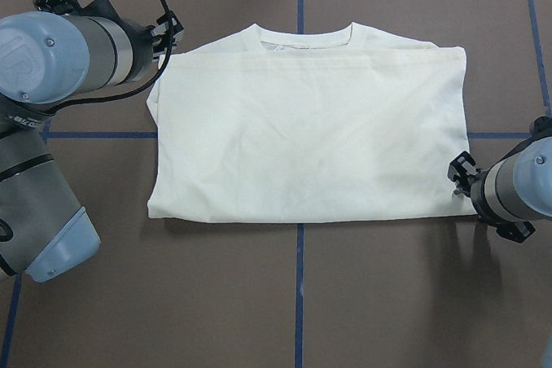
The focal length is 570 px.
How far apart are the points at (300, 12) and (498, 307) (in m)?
0.583
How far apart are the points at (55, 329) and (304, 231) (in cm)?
37.3
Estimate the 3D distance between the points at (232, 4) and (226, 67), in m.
0.132
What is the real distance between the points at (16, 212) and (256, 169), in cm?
38.1
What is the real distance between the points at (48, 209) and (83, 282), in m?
0.298
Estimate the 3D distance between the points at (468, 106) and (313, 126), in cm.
25.8
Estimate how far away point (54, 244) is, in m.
0.549
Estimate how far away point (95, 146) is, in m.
0.892
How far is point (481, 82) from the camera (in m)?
0.938
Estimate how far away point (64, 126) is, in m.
0.898
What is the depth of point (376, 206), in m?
0.839
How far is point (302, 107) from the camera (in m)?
0.906
